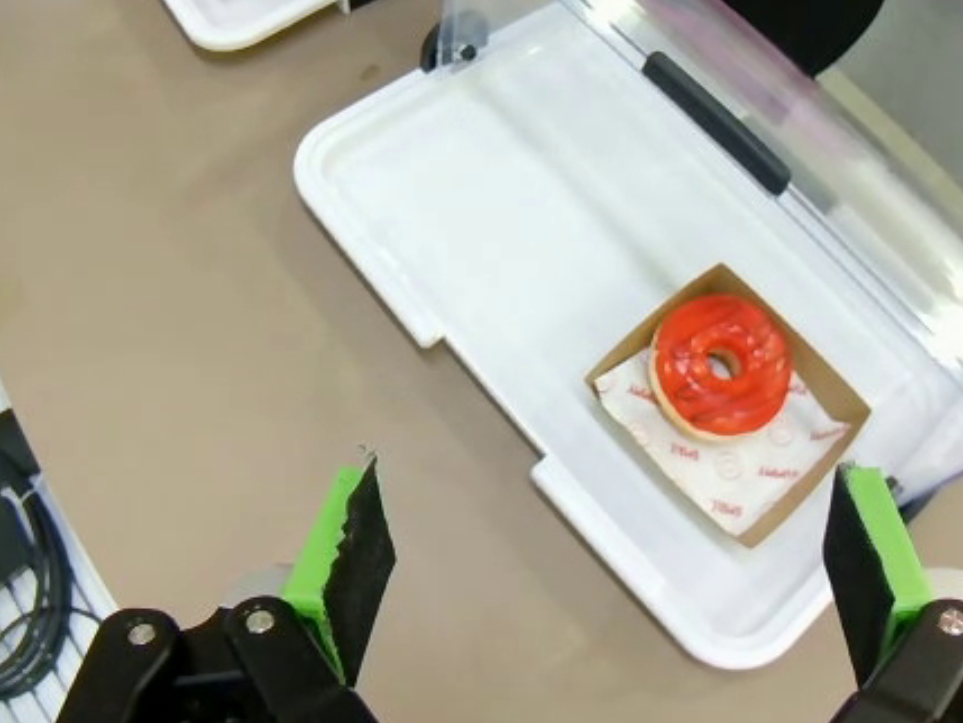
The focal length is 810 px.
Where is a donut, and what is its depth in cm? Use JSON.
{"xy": [712, 333], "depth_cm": 50.2}
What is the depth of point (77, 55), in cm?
57.0
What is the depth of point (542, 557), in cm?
45.9
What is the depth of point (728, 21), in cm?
43.7
